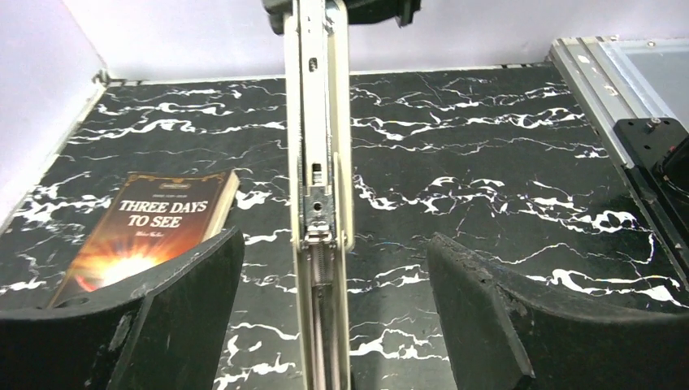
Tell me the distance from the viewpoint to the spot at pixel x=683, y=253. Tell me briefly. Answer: The spot at pixel x=683, y=253 sits 0.320 m from the camera.
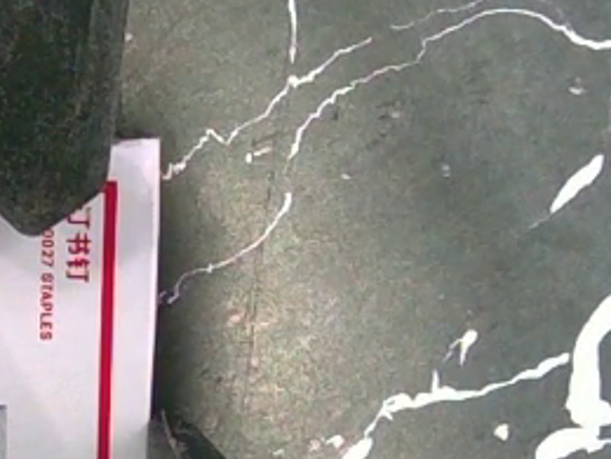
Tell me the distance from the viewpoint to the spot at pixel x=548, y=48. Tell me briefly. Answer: The spot at pixel x=548, y=48 sits 0.159 m from the camera.
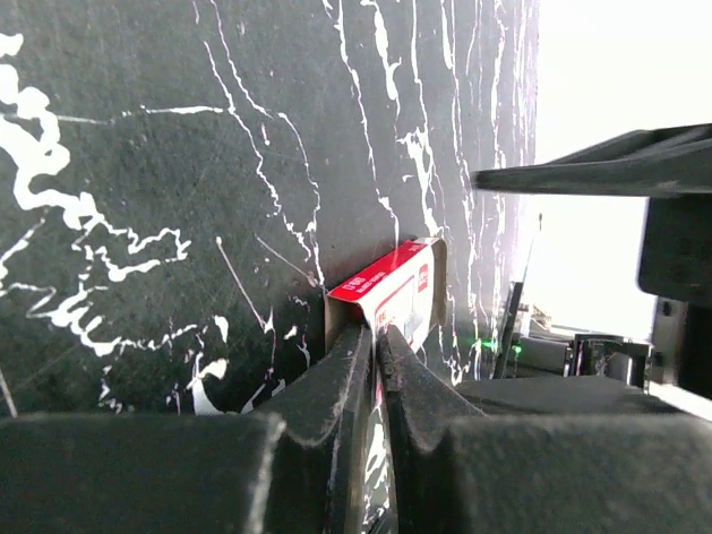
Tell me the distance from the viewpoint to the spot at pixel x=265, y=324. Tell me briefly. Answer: The spot at pixel x=265, y=324 sits 0.112 m from the camera.
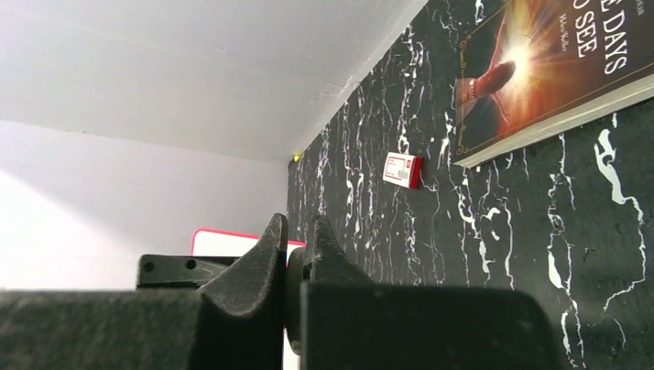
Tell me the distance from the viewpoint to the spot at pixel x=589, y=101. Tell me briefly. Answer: The spot at pixel x=589, y=101 sits 0.262 m from the camera.
